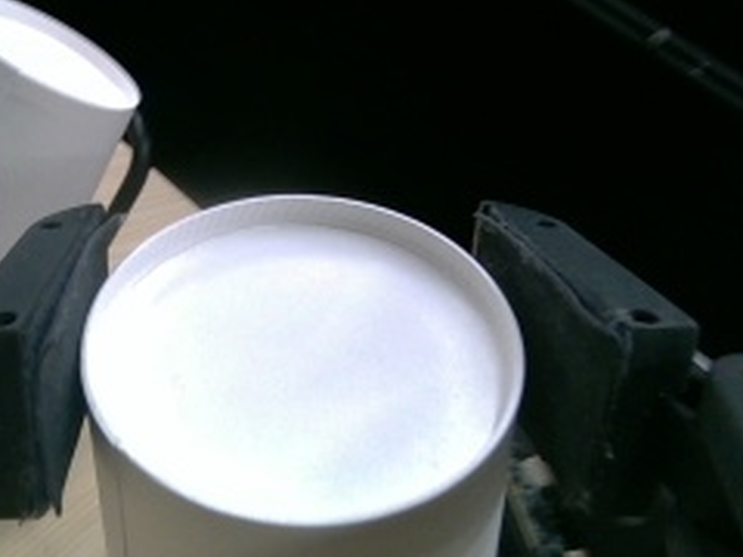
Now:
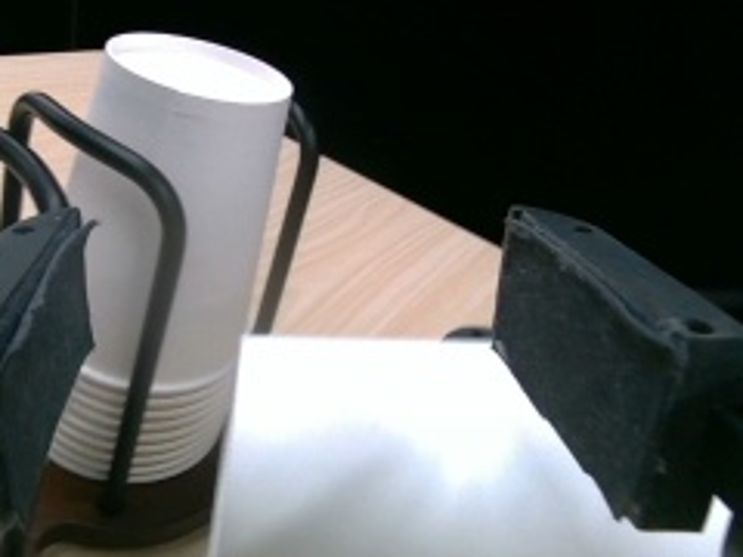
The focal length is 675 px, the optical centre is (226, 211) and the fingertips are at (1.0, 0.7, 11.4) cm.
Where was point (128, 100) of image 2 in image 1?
out of view
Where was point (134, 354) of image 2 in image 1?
out of view
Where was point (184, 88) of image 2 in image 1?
[26, 69]
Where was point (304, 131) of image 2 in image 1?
[140, 142]
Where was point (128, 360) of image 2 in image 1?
out of view
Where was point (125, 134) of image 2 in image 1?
out of view
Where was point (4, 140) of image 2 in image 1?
out of view
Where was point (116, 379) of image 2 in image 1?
out of view
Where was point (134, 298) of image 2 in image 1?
out of view
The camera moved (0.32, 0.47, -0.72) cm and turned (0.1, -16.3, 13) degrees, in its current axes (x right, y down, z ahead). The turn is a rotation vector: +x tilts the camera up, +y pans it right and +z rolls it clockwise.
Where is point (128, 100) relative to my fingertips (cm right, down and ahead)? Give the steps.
In image 1: out of view, so can't triangulate
Estimated depth ≈ 17.4 cm
Right of the camera = (x − centre x) × depth ÷ focal length = (128 − 226) × 17.4 ÷ 675 = -2.5 cm
Down from the camera = (y − centre y) × depth ÷ focal length = (100 − 211) × 17.4 ÷ 675 = -2.9 cm
Offset = (right, down, depth) − fingertips = (-2.5, -2.9, 17.4) − (1.0, 0.7, 11.4) = (-3.5, -3.6, 6.0) cm
If I closed now, would that point be between the fingertips? no
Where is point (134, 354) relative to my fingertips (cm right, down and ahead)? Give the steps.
In image 1: out of view, so can't triangulate
Estimated depth ≈ 19.6 cm
Right of the camera = (x − centre x) × depth ÷ focal length = (134 − 226) × 19.6 ÷ 675 = -2.7 cm
Down from the camera = (y − centre y) × depth ÷ focal length = (354 − 211) × 19.6 ÷ 675 = 4.2 cm
Offset = (right, down, depth) − fingertips = (-2.7, 4.2, 19.6) − (1.0, 0.7, 11.4) = (-3.7, 3.5, 8.2) cm
If I closed now, would that point be between the fingertips? no
